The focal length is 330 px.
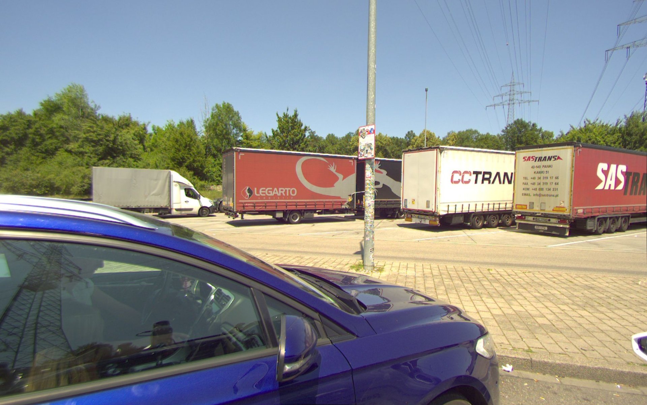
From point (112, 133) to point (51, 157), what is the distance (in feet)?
26.8

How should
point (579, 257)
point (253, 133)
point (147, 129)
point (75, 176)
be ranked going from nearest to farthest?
point (579, 257)
point (75, 176)
point (253, 133)
point (147, 129)

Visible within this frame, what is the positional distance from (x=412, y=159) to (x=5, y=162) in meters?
45.2

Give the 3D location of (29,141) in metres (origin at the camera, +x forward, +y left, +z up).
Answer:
(37.86, 33.85, 6.95)

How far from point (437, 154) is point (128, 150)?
35.5m

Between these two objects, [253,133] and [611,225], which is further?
[253,133]

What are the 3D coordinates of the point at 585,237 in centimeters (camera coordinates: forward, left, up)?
(1399, -1094, -132)

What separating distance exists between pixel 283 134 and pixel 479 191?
30743 mm

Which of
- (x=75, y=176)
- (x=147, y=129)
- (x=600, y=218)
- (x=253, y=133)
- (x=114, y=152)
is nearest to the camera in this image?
(x=600, y=218)

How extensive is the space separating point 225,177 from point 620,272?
16354 millimetres

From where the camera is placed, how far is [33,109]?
4198cm

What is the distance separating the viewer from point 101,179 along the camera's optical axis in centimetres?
2034

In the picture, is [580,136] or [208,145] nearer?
[580,136]

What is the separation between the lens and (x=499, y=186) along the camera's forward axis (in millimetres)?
18331

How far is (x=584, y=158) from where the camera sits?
14.9 meters

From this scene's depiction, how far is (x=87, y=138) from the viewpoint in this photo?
36.8 metres

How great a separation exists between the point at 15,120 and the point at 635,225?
188ft

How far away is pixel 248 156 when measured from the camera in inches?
693

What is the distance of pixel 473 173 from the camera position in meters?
17.2

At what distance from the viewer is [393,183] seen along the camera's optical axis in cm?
2283

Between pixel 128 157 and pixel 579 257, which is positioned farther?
pixel 128 157

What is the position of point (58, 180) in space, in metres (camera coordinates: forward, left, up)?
(27.90, 22.48, 1.95)

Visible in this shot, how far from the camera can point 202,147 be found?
1720 inches
